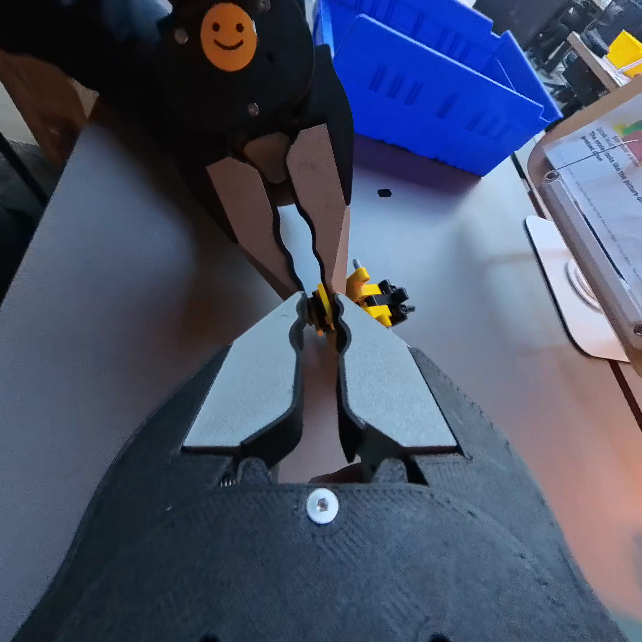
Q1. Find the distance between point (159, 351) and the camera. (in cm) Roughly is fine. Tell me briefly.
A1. The distance between the lens and point (159, 351) is 18 centimetres.

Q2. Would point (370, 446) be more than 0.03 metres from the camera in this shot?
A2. yes

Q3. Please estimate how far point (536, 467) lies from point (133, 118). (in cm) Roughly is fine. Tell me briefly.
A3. A string stretched from point (536, 467) to point (133, 118) would measure 47 centimetres.

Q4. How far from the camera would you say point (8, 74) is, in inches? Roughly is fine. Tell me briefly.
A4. Point (8, 74) sits 29 inches from the camera.

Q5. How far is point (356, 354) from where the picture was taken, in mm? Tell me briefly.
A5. Seen from the camera, point (356, 354) lies at a depth of 92 millimetres.

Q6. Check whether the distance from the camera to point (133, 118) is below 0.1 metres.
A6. no

